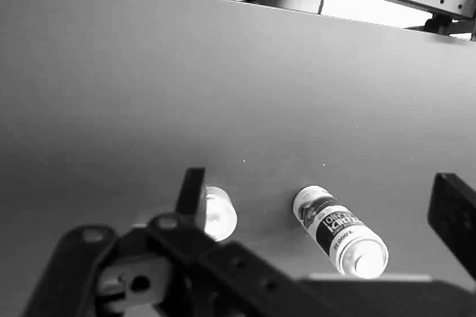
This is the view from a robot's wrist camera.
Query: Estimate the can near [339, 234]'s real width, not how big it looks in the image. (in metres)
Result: 0.06 metres.
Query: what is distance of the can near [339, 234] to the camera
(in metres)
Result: 0.49 metres.
